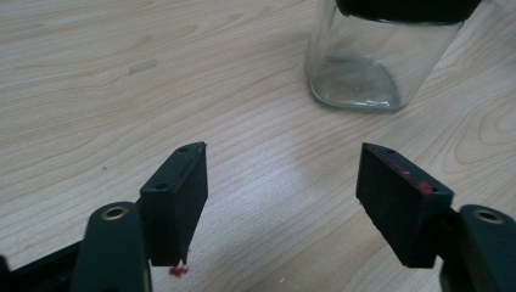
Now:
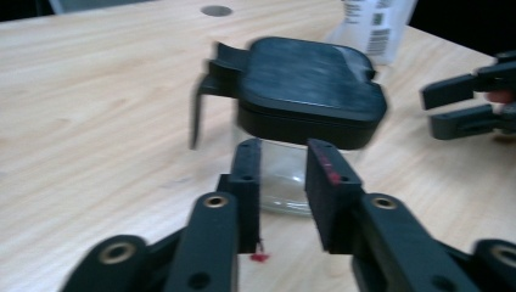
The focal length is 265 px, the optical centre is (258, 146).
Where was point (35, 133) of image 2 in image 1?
[173, 34]
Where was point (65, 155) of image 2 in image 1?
[203, 52]
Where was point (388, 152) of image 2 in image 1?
[504, 76]
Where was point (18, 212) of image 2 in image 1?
[181, 88]
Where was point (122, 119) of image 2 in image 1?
[243, 29]
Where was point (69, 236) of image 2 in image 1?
[227, 109]
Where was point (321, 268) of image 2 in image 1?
[451, 155]
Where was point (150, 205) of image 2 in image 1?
[287, 94]
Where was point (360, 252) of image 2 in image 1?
on the gripper
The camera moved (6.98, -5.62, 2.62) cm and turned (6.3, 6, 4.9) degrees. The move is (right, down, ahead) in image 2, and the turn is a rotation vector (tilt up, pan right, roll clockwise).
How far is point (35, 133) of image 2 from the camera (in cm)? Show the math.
Match in image 1: (173, 34)
Lens distortion: small
Without the rotation = (173, 34) rotated by (-6.3, -6, -4.9) degrees = (137, 72)
Disparity in x = 137 − 35 = 102 px
Pixels from centre = 137 − 258 = -121 px
Depth = (focal length × move right − pixels from centre × move ahead) ÷ disparity = (265 × 6.98 − (-121) × 2.62) ÷ 102 = (1849.7 − (-317.02)) ÷ 102 = 2166.72 ÷ 102 = 21.2 cm
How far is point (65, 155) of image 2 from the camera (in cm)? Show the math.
Match in image 1: (203, 52)
Lens distortion: small
Without the rotation = (203, 52) rotated by (-6.3, -6, -4.9) degrees = (169, 88)
Disparity in x = 169 − 65 = 104 px
Pixels from centre = 169 − 258 = -89 px
Depth = (focal length × move right − pixels from centre × move ahead) ÷ disparity = (265 × 6.98 − (-89) × 2.62) ÷ 104 = (1849.7 − (-233.18)) ÷ 104 = 2082.88 ÷ 104 = 20.0 cm
